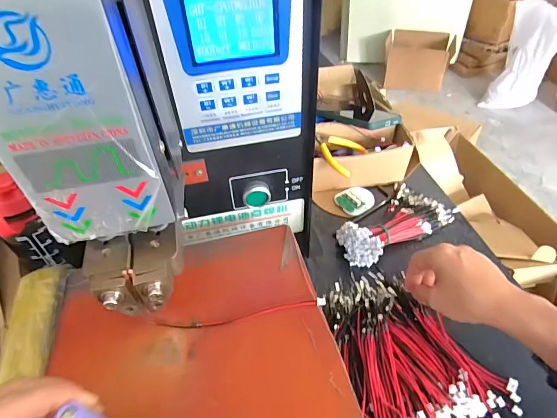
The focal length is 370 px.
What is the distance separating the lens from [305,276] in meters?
0.328

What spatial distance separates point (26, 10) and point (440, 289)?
0.362m

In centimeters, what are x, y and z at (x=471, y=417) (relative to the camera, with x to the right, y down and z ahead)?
(18.2, 19.7, 34.6)

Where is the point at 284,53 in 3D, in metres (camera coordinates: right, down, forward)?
(0.005, -0.123, 0.289)

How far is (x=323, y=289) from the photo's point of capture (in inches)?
17.98

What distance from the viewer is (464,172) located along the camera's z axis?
3.847 ft

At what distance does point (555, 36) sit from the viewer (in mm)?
2097

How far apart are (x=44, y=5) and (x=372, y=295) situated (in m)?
0.406

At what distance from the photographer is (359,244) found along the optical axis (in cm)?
45.9

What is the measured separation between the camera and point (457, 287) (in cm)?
33.2

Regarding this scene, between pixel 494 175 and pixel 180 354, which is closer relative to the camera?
pixel 180 354

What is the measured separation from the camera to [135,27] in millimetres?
243

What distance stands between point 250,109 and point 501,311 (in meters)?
0.271

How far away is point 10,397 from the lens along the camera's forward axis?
0.602 feet

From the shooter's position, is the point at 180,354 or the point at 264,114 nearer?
the point at 180,354

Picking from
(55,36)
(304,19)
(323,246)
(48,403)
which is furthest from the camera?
(323,246)

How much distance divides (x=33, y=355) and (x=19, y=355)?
0.44 inches

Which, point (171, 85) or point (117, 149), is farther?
point (171, 85)

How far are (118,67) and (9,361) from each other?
0.260 meters

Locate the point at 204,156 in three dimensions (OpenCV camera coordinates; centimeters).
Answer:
(-7.0, -4.9, 34.4)

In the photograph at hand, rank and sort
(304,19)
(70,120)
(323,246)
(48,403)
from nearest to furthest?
(70,120), (48,403), (304,19), (323,246)

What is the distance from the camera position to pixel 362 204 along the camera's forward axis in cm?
55.6

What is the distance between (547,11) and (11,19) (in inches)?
108.29
